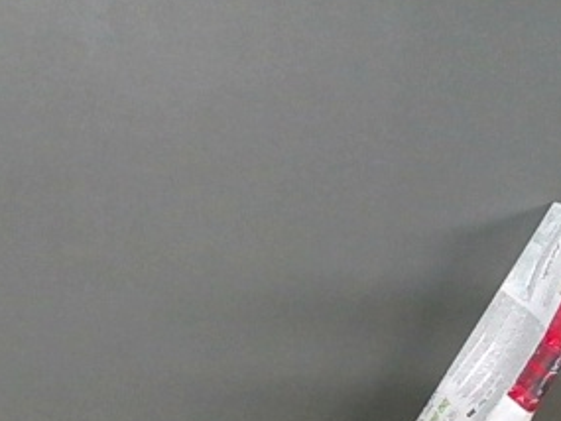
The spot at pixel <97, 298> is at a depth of 57cm.
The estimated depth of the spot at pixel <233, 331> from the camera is 57cm.
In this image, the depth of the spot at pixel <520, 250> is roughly 57cm.
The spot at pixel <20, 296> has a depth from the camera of 57cm.
